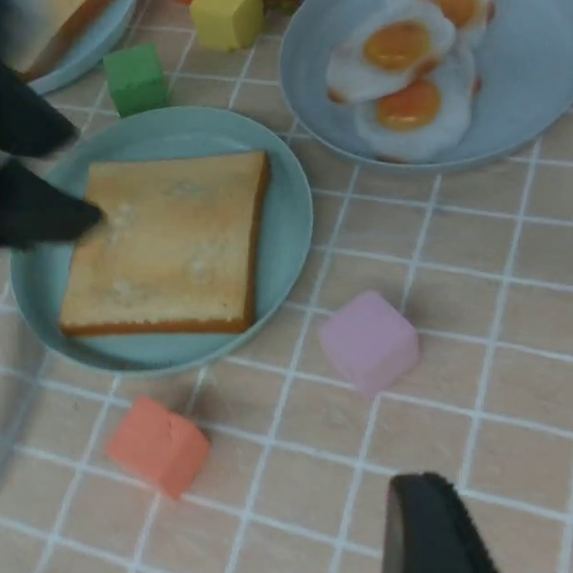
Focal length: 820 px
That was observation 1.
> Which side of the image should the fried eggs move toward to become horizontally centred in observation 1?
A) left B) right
A
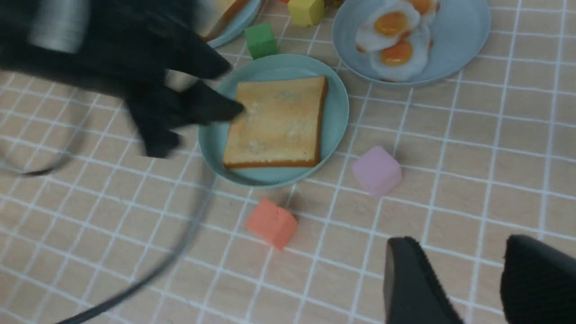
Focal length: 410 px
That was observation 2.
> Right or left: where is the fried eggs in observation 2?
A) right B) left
A
